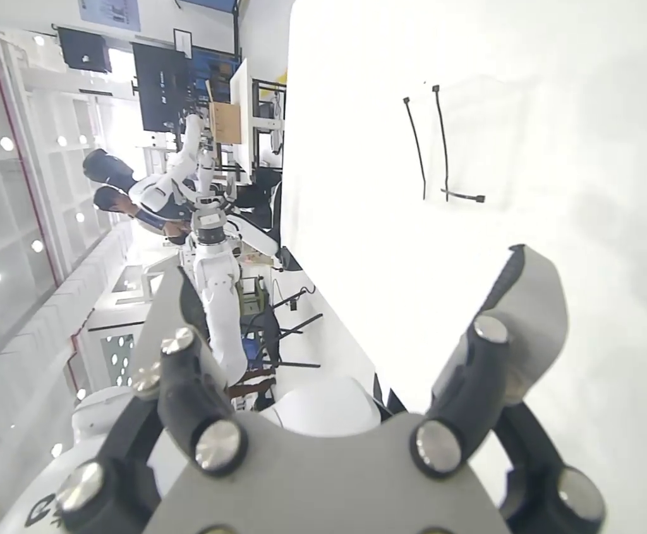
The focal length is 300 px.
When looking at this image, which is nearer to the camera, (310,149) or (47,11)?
(310,149)

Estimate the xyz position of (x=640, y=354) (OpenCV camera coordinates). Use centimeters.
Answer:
(17.4, 4.8, 14.8)

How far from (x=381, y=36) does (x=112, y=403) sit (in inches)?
30.78

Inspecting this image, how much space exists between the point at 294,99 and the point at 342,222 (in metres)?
0.380

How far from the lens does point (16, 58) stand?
398.7cm

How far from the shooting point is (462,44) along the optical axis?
0.224 metres

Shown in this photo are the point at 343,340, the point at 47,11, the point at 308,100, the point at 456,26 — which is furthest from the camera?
the point at 47,11

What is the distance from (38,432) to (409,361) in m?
6.214

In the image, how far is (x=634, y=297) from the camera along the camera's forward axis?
0.147 m

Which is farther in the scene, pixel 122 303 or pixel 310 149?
pixel 122 303

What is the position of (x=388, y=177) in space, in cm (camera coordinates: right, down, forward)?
(8.4, -11.1, 34.2)

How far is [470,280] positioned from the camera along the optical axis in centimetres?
24.4

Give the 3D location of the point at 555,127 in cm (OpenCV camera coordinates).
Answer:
(15.3, -9.2, 17.2)

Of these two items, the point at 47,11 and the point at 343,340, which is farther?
the point at 47,11

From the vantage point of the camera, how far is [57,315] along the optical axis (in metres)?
4.499

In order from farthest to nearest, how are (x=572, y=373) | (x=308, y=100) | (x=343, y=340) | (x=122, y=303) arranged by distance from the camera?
(x=122, y=303) > (x=343, y=340) > (x=308, y=100) > (x=572, y=373)

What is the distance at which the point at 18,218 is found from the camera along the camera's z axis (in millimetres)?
4274

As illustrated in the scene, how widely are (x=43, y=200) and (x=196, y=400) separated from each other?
20.526 feet

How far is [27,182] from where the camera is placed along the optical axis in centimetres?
439.8

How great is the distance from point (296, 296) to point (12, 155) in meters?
4.720

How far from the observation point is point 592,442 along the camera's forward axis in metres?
0.173

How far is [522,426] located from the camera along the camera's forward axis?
7.8 cm

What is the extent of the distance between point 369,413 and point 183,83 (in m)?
4.951
